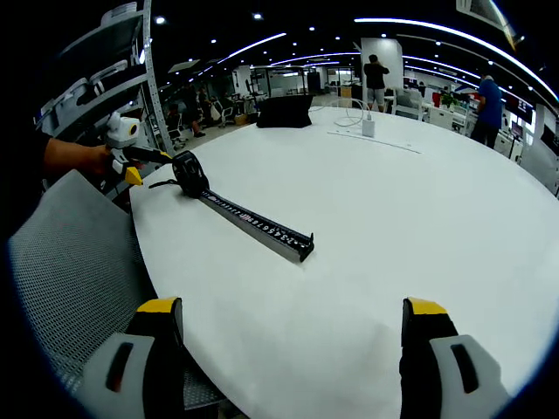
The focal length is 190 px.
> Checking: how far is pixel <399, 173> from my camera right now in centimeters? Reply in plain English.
31.6 centimetres or so.
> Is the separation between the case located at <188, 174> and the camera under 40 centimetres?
yep
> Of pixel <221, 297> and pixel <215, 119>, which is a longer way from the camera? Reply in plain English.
Pixel <215, 119>, by depth.
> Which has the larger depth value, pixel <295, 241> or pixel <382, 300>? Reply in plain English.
Pixel <295, 241> is farther.
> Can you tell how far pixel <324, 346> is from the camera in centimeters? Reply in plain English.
Roughly 12.3 centimetres.
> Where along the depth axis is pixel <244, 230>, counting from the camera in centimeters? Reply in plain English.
That's 23.9 centimetres.
